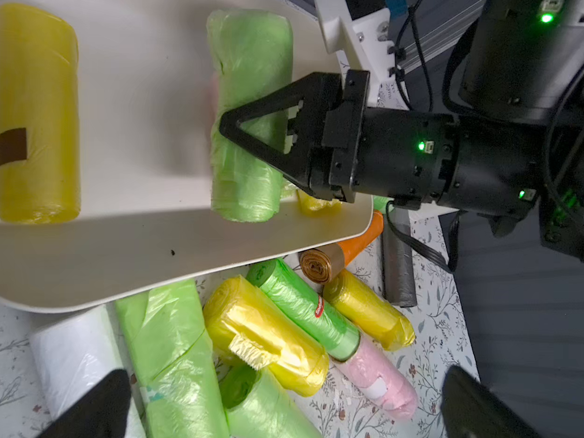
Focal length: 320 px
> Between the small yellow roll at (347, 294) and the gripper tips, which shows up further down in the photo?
In the photo, the gripper tips appear further down.
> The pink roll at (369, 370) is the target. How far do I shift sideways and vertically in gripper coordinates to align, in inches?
The alignment correction needed for the pink roll at (369, 370) in the gripper's own frame is 3.8 in right and 8.9 in down.
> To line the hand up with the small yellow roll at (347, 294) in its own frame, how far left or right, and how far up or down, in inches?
It's 3.0 in right and 6.5 in down in the gripper's frame.
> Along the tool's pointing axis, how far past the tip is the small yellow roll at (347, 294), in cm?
That'd be 22.3 cm.
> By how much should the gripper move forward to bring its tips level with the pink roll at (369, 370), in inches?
Looks like 6.8 in.
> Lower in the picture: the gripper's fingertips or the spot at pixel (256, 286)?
In the picture, the gripper's fingertips appear lower than the spot at pixel (256, 286).
